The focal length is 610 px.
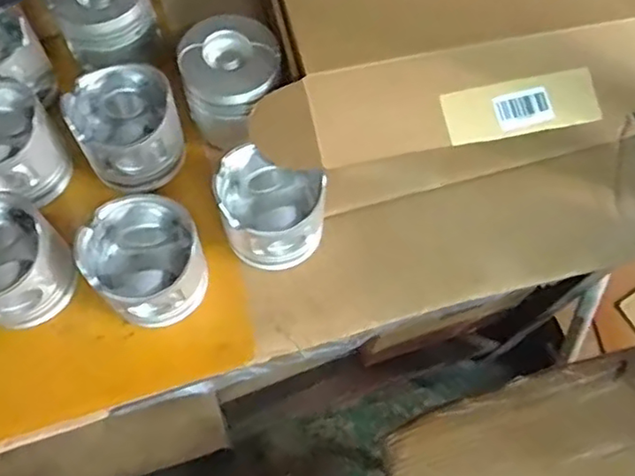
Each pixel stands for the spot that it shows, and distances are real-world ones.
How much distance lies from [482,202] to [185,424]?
58.6cm

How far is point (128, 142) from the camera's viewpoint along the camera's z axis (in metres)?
0.53

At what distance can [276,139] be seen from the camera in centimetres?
51.6

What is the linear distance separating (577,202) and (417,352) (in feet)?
1.69

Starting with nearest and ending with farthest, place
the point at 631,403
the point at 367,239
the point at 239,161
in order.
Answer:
the point at 239,161 → the point at 367,239 → the point at 631,403

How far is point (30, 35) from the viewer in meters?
0.56

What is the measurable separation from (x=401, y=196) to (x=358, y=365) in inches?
19.09

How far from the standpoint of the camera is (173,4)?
0.70 meters

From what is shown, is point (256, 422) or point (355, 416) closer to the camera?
point (256, 422)

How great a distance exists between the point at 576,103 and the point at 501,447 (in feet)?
1.29

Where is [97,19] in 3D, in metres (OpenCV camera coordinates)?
(-0.198, -0.196, 0.554)

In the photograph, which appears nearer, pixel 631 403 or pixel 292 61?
pixel 292 61

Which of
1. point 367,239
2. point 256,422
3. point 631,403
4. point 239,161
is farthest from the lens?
point 256,422

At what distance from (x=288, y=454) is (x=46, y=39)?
0.82 metres

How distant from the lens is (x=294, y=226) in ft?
1.63

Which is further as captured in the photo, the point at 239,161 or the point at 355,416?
the point at 355,416

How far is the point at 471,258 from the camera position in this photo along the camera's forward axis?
0.57 meters

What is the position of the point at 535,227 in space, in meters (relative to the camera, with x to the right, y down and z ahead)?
(0.206, -0.010, 0.581)

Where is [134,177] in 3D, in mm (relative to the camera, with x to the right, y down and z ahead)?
(-166, -55, 557)

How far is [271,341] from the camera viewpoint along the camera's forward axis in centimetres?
54.2

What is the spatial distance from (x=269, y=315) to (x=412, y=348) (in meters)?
0.54

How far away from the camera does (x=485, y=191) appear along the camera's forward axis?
59.6cm

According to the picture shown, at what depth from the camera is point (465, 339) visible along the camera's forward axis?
1.02 m
